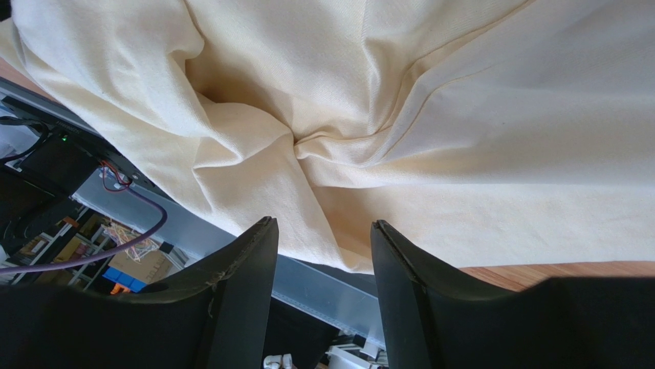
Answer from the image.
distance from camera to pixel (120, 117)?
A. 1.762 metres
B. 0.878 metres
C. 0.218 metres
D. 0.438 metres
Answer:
C. 0.218 metres
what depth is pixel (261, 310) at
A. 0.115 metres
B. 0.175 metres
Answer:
A. 0.115 metres
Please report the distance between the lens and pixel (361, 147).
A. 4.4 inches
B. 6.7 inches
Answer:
B. 6.7 inches
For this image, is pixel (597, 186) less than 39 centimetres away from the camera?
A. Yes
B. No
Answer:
A. Yes
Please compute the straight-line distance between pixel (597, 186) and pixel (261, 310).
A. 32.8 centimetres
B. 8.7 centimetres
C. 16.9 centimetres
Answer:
C. 16.9 centimetres
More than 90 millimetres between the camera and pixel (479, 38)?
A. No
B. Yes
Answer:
B. Yes
